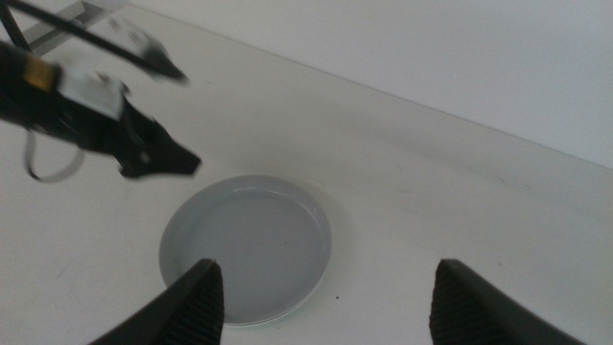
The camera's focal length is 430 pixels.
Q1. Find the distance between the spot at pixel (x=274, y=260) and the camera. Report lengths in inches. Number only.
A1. 19.3

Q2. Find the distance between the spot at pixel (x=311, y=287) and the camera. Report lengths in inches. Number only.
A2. 18.0

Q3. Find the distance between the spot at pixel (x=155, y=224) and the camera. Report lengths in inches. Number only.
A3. 20.7

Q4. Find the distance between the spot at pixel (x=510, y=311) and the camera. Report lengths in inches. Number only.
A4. 3.4

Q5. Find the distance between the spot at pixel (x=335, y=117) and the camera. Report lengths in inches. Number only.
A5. 25.5

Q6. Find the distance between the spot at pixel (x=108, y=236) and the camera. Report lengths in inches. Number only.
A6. 20.4

